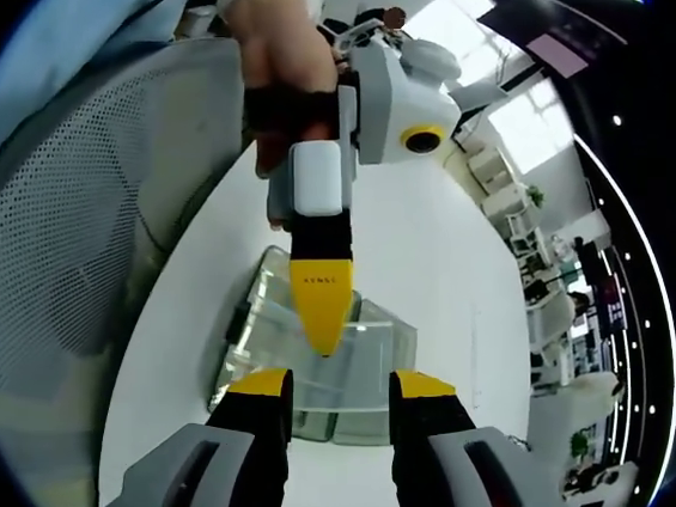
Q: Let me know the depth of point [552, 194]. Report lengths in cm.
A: About 381.7 cm.
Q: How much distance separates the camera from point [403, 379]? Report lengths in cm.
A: About 9.5 cm.
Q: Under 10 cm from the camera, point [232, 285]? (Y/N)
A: N.
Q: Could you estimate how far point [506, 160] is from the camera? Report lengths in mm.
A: About 3512 mm.
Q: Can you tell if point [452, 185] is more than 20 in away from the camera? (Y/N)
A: Y.
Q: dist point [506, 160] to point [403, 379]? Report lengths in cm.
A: About 480.3 cm.
